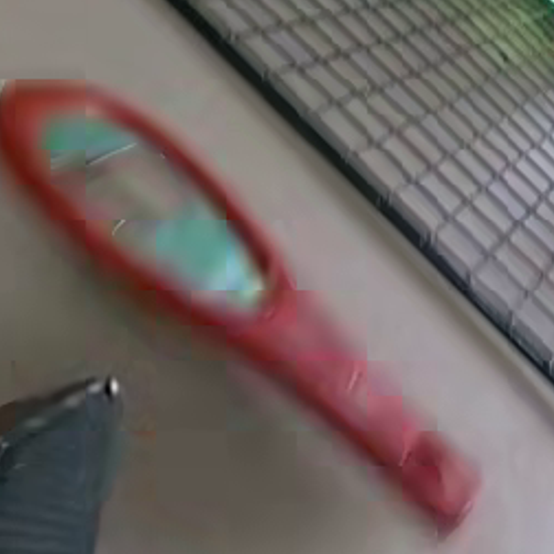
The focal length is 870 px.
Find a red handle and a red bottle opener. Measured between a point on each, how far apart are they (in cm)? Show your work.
Red handle: at (295, 341), depth ≈ 14.4 cm
Red bottle opener: at (106, 172), depth ≈ 14.4 cm
Gap across the image ≈ 4.2 cm
Depth gap = 14.4 - 14.4 = 0.0 cm
Distance = √(gap across the image² + depth gap²) = √(4.2² + 0.0²) = 4.2 cm
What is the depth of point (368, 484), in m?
0.14
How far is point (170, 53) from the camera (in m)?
0.18
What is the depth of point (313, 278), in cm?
16.3
